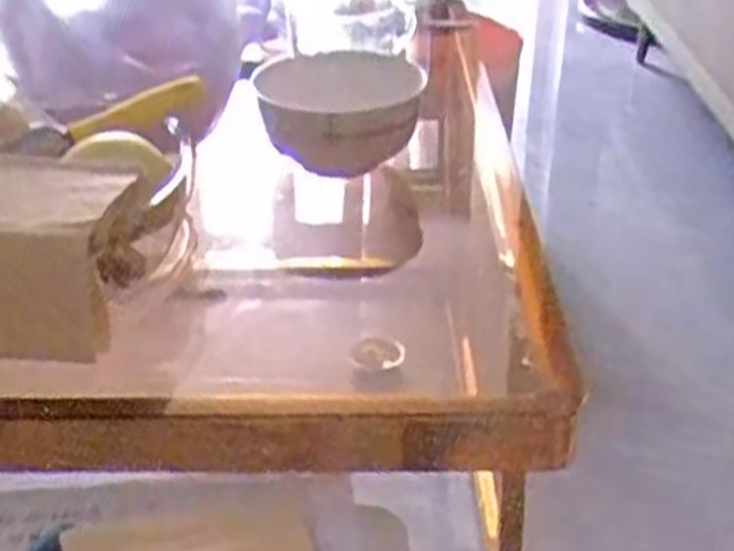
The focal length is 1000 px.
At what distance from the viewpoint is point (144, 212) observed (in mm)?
659

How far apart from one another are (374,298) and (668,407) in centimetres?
46.9

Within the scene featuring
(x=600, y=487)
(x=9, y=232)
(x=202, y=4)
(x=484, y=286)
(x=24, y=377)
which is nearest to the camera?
(x=9, y=232)

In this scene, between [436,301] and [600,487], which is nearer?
[600,487]

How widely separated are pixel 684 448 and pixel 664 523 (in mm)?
122

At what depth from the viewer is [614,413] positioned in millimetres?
1217

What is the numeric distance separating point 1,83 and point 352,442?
0.414 m

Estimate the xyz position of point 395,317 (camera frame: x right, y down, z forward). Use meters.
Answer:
(0.044, 0.064, 1.544)

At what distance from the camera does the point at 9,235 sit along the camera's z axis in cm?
55.9

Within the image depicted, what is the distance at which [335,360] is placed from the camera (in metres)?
1.343

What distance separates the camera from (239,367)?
49.63 inches

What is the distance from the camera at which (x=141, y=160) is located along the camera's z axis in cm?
64.2

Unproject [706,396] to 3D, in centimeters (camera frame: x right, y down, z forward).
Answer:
(44.3, 15.7, 132.6)

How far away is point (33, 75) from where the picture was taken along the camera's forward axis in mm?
787

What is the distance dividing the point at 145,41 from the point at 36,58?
87 mm

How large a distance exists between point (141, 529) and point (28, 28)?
1.459 feet

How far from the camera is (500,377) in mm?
1621

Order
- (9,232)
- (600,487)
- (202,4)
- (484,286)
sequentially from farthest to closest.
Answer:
(484,286), (600,487), (202,4), (9,232)

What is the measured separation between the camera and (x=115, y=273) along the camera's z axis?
2.082 ft

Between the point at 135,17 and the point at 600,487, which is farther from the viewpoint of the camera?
the point at 600,487

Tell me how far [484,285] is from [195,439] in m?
0.864

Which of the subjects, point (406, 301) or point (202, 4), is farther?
point (406, 301)

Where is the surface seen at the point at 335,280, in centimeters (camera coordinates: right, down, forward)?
(-4.8, 0.7, 150.4)
